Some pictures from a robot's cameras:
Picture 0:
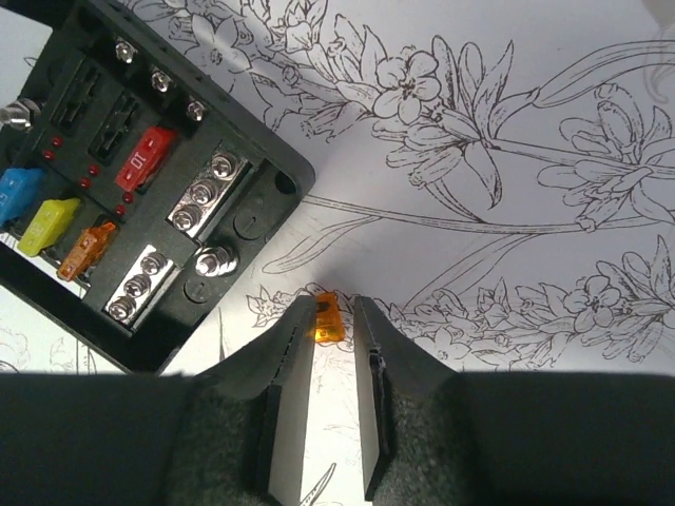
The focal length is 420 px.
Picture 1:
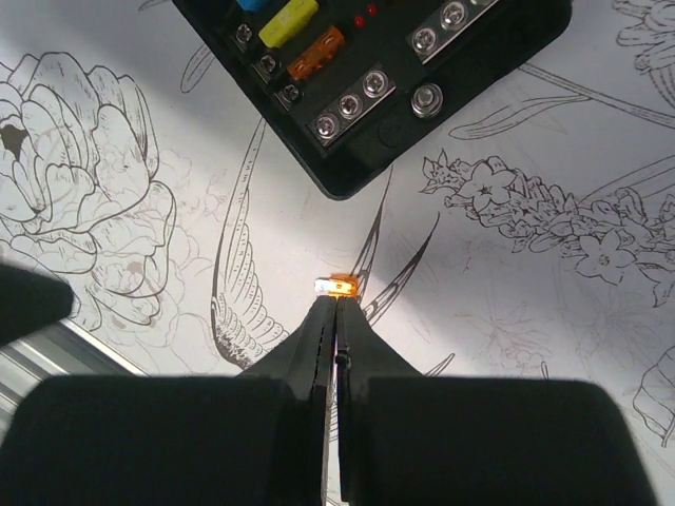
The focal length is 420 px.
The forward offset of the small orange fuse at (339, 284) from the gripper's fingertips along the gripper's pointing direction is 0.9 inches.
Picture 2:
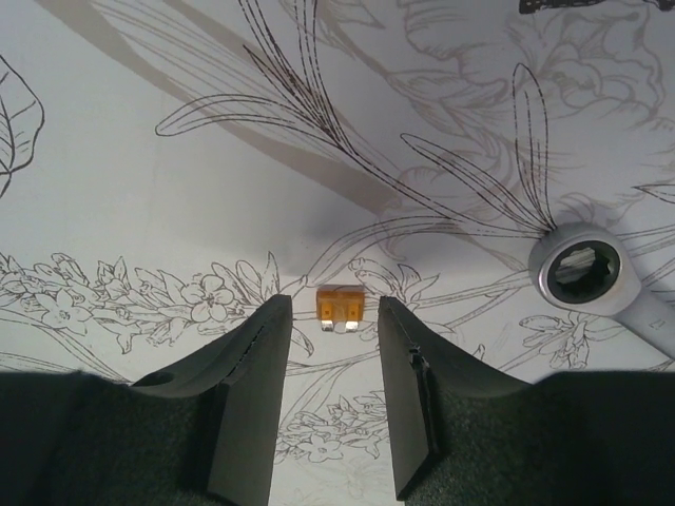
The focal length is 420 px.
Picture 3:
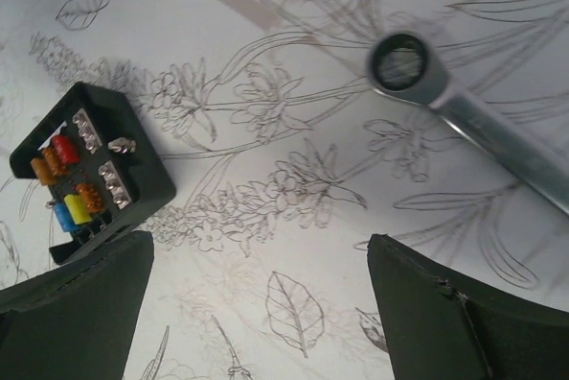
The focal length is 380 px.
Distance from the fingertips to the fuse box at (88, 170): 5.6 inches.
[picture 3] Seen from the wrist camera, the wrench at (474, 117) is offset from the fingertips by 3.9 inches right.
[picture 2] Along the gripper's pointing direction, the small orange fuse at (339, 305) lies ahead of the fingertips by 0.3 inches.
